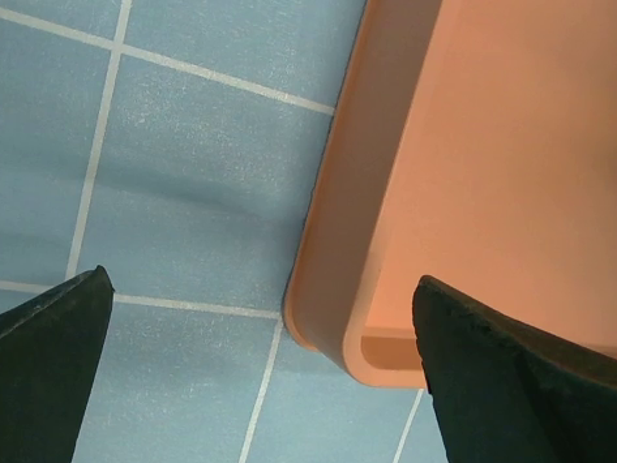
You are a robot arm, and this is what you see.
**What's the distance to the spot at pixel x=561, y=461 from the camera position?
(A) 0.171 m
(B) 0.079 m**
(B) 0.079 m

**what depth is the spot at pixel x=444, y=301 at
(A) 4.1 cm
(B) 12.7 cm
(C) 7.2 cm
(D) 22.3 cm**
(B) 12.7 cm

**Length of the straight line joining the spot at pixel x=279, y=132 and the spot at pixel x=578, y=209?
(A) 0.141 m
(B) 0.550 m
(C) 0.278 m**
(A) 0.141 m

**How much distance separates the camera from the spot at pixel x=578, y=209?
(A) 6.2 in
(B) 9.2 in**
(B) 9.2 in

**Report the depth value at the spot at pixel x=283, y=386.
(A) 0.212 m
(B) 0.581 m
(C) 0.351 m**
(A) 0.212 m

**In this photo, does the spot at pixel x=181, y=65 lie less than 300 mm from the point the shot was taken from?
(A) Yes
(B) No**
(A) Yes

